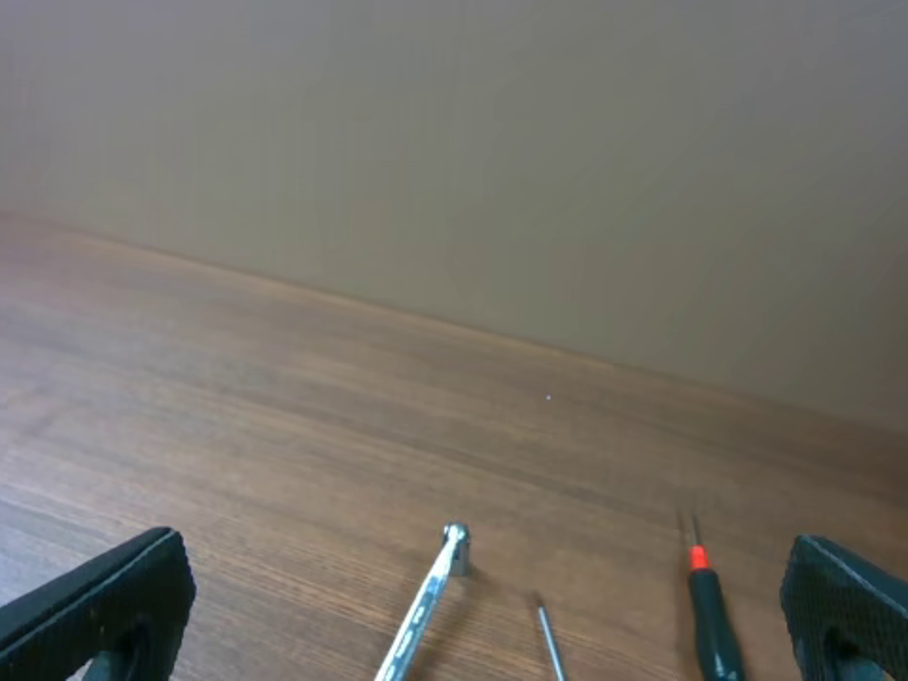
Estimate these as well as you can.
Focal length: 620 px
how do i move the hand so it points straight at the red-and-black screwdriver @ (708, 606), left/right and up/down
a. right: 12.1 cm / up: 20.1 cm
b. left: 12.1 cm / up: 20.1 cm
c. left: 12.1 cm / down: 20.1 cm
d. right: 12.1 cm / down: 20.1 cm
d
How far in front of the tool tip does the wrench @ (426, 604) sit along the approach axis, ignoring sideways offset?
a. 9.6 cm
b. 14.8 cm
b
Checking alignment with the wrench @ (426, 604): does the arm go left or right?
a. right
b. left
b
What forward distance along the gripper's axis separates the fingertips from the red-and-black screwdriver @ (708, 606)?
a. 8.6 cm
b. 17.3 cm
b
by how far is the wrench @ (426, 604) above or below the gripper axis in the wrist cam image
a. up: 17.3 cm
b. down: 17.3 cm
b
